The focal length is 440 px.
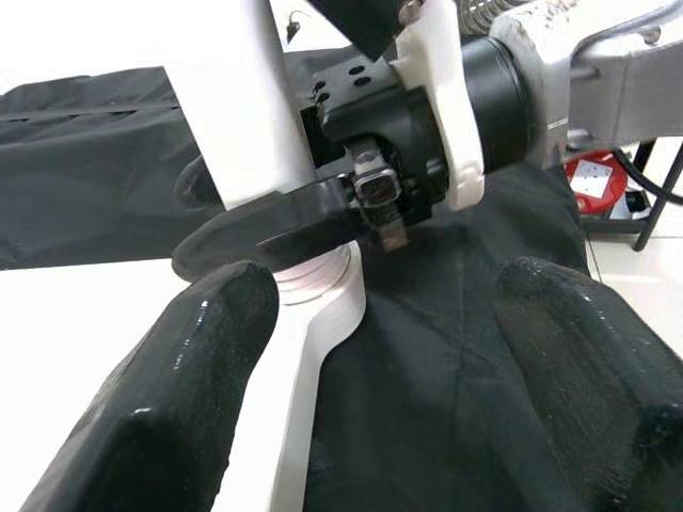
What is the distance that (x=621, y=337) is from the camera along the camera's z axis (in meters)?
0.06

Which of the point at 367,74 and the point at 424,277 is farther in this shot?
the point at 424,277

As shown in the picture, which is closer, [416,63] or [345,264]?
[416,63]

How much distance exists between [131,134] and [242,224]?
25.3cm

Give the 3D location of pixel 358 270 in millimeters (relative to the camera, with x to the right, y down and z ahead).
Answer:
(6, 7, 192)

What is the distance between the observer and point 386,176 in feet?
0.41

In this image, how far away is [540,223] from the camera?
0.757 feet

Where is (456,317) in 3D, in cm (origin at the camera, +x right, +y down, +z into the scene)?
(5.0, 2.8, 19.4)

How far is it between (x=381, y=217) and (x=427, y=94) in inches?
1.54

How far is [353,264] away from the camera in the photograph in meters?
0.19

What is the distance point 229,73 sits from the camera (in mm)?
141

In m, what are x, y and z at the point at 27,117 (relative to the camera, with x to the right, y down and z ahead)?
(-0.303, -0.131, 0.411)

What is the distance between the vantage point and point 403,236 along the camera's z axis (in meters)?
0.15

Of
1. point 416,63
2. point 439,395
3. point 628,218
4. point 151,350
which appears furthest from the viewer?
point 628,218

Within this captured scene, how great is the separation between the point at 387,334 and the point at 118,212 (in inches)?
8.06

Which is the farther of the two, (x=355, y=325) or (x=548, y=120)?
(x=355, y=325)

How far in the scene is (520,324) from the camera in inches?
3.55

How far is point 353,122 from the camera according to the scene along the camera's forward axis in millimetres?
135

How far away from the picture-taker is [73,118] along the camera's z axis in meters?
0.40

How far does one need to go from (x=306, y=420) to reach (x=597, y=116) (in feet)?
0.48

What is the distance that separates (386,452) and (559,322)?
0.11 meters

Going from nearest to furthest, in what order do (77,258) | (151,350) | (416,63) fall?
(151,350)
(416,63)
(77,258)

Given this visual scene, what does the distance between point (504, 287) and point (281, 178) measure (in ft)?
0.29
